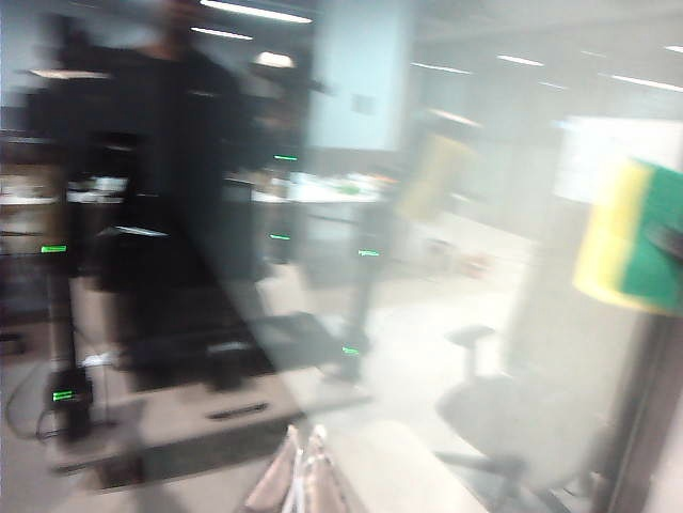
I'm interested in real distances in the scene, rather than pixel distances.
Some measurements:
1. How far is the spot at pixel (79, 422) away from the spot at pixel (113, 352)?
330 mm
2. How far is the spot at pixel (84, 391) from me, looking through this camera?
959 mm
3. Not the pixel distance, the real one: how far is the spot at pixel (164, 432) from the spot at pixel (223, 372)?
200 mm
4. Quick sanity check: the spot at pixel (654, 206) more than 700 mm out from the camera?
no
5. Estimate depth: the spot at pixel (160, 342).
1257 mm
6. What is the depth value of the spot at pixel (164, 432)?
1028 mm
7. Tell me the distance between the camera and the spot at pixel (113, 352).
1292 mm
8. How much more remote from the camera is the spot at pixel (223, 372) than the spot at pixel (79, 422)?
206 mm
